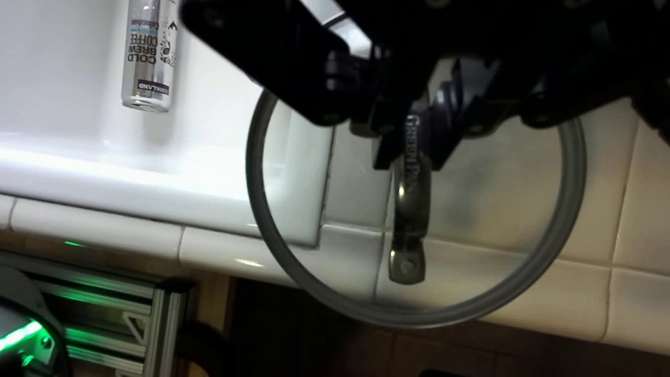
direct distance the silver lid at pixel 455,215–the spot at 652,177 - 4.1 inches.
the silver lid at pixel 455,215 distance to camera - 8.8 inches.
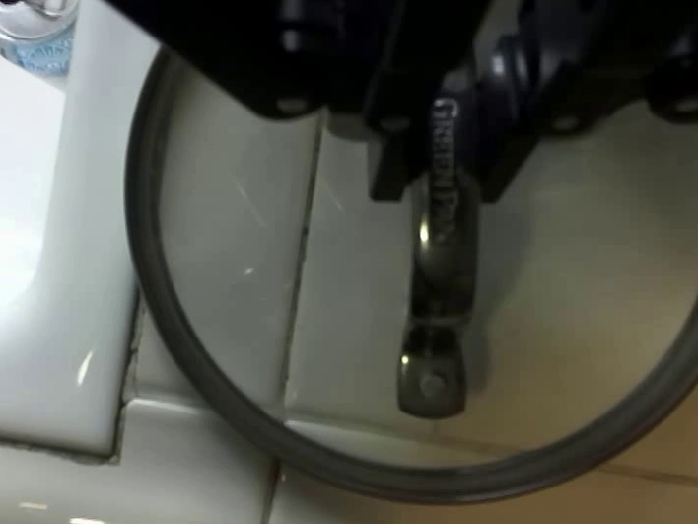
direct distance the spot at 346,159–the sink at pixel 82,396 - 3.3 inches.
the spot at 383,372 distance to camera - 6.7 inches.
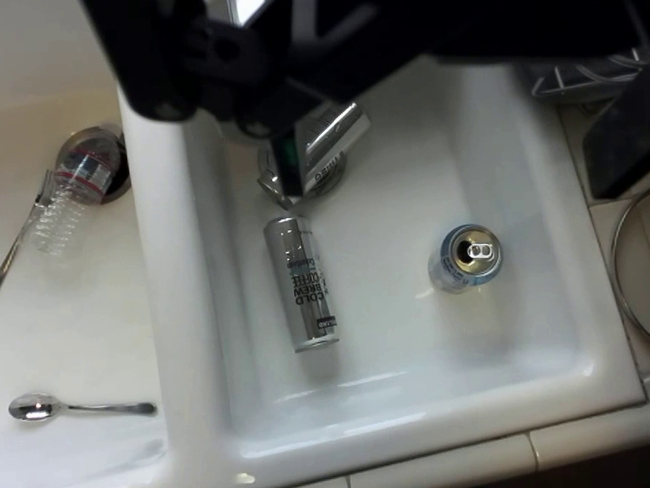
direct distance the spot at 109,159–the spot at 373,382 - 11.8 inches.
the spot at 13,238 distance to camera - 18.6 inches.
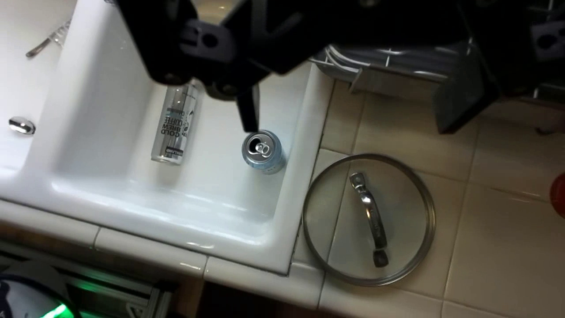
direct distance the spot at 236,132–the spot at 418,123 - 8.1 inches.
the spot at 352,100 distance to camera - 13.7 inches.
